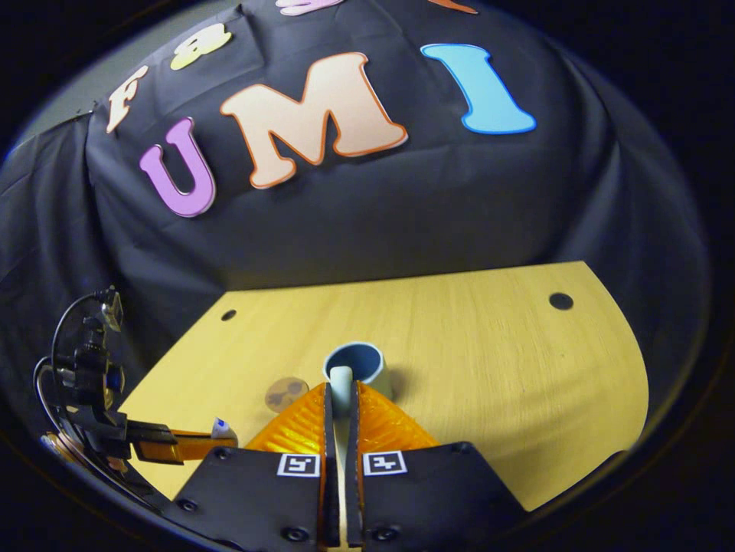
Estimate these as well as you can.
<question>Give the depth of the cup at (341,381) relative to the camera. [centimetres] Answer in a sentence.</question>
<answer>The cup at (341,381) has a depth from the camera of 12.8 cm.</answer>
<question>Give the depth of the surface at (247,365) relative to the camera. [centimetres] Answer in a sentence.</question>
<answer>The surface at (247,365) has a depth from the camera of 43.3 cm.</answer>
<question>Give the depth of the surface at (463,419) relative to the camera. [centimetres] Answer in a sentence.</question>
<answer>The surface at (463,419) has a depth from the camera of 24.7 cm.</answer>
<question>Give the depth of the surface at (215,309) relative to the camera. [centimetres] Answer in a sentence.</question>
<answer>The surface at (215,309) has a depth from the camera of 69.2 cm.</answer>
<question>Give the depth of the surface at (298,182) relative to the camera. [centimetres] Answer in a sentence.</question>
<answer>The surface at (298,182) has a depth from the camera of 49.9 cm.</answer>
<question>Give the depth of the surface at (184,403) relative to the camera. [centimetres] Answer in a sentence.</question>
<answer>The surface at (184,403) has a depth from the camera of 34.1 cm.</answer>
